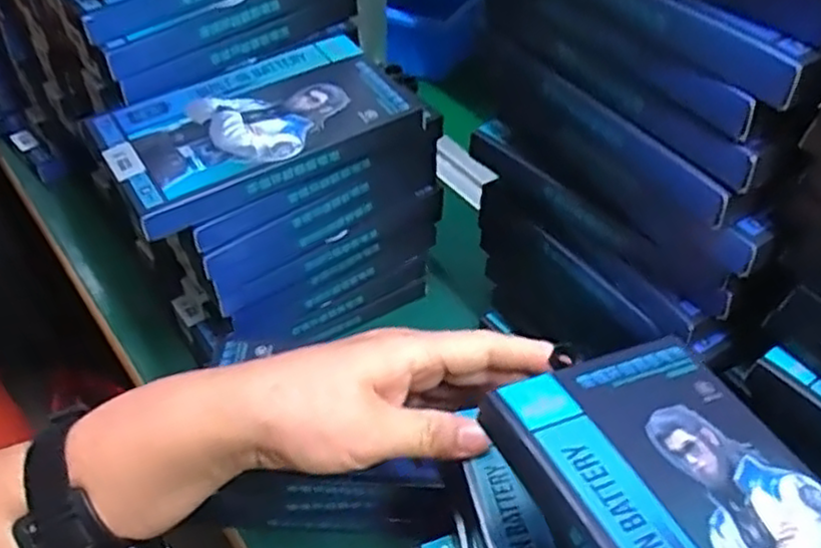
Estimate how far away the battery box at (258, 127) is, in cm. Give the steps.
Edges: (119, 193), (409, 91)
True size ~ 17.4 cm
Size in pixels = sqrt((409 - 119)**2 + (193 - 91)**2) = 307 px
Focal length ~ 720 px
Depth = focal length * true size / size in pixels = 720 * 17.4 / 307 = 40.8 cm
